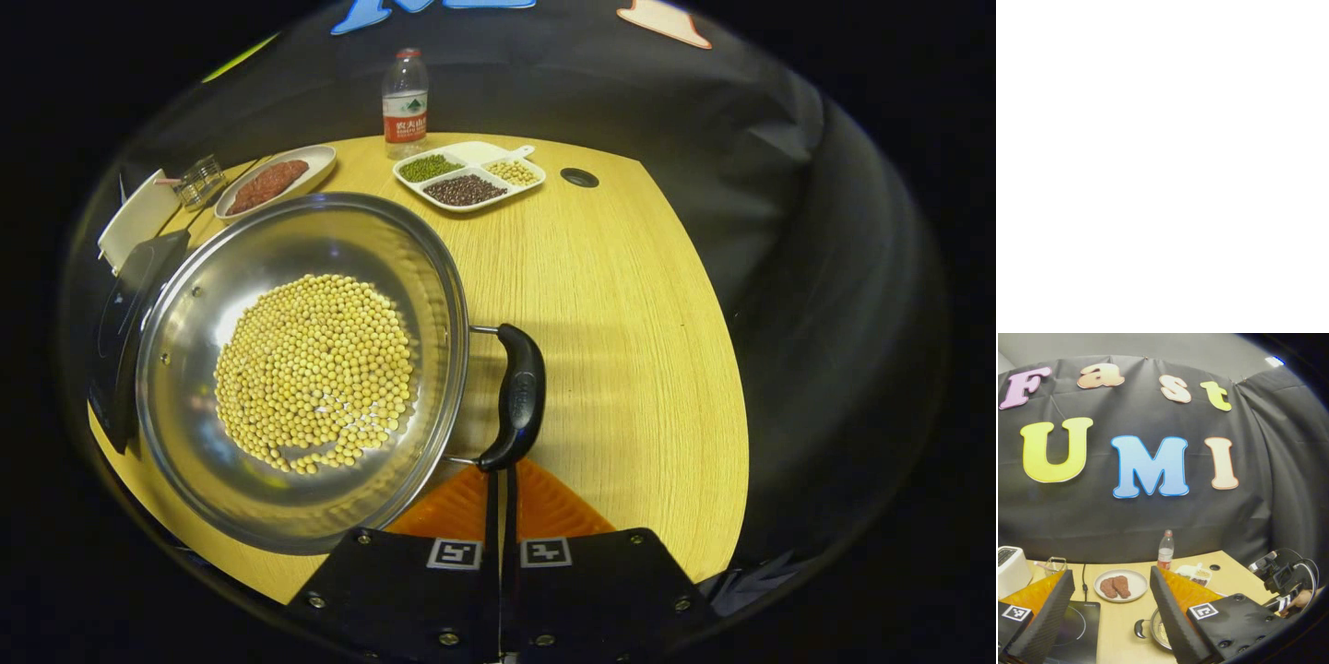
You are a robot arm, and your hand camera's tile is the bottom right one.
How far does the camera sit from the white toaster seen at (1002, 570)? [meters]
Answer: 0.265
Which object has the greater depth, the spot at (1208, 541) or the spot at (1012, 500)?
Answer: spot at (1208, 541)
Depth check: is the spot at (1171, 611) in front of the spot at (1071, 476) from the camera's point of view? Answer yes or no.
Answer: yes
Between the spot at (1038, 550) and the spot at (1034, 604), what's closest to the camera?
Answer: spot at (1034, 604)
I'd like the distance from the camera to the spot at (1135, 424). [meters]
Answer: 0.645
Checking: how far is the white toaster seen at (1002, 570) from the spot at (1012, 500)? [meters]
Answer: 0.383
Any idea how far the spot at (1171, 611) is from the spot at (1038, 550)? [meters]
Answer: 0.794
